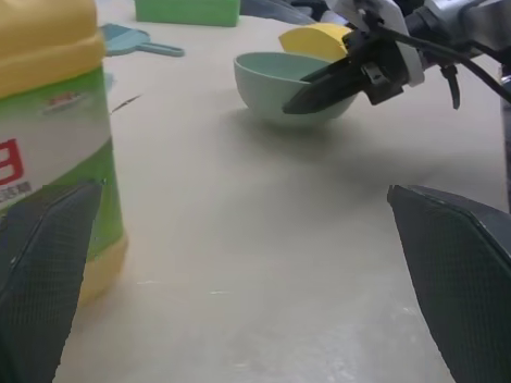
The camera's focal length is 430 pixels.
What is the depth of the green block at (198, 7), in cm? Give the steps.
Real size ≈ 19.1 cm
Opposite edges: (136, 4), (240, 10)
Apparent size = sqrt((240 - 136)^2 + (10 - 4)^2) = 104 px
Depth = focal length * real size / apparent size = 430 * 19.1 / 104 = 79.0 cm
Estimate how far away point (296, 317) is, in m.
0.256
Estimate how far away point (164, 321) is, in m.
0.250
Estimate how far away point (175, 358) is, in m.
0.231
